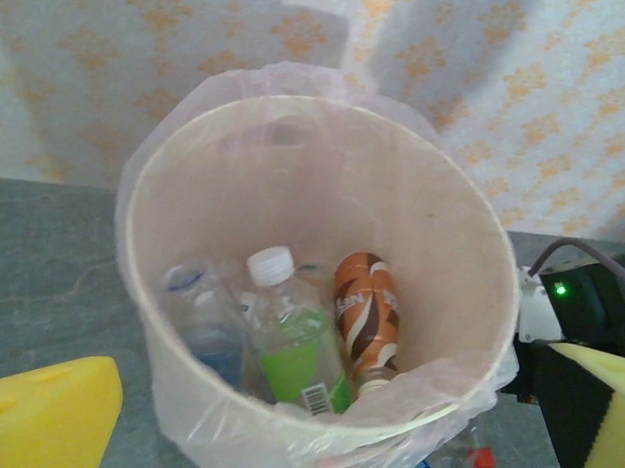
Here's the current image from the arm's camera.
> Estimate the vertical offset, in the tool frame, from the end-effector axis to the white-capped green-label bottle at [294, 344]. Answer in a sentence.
The TCP, moving up or down in the gripper's own frame to center on the white-capped green-label bottle at [294, 344], needs to go 14.9 centimetres down.
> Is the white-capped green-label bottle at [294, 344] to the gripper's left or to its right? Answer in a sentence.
In this image, the white-capped green-label bottle at [294, 344] sits on the gripper's left.
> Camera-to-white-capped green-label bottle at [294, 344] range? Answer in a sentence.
Looking through the camera, the white-capped green-label bottle at [294, 344] is about 30.7 centimetres away.
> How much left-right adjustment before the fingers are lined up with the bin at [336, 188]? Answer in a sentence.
The lateral move that lines the hand up with the bin at [336, 188] is 0.9 centimetres right.
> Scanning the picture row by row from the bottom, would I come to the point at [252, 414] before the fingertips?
Yes.
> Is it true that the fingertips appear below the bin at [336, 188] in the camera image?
Yes.
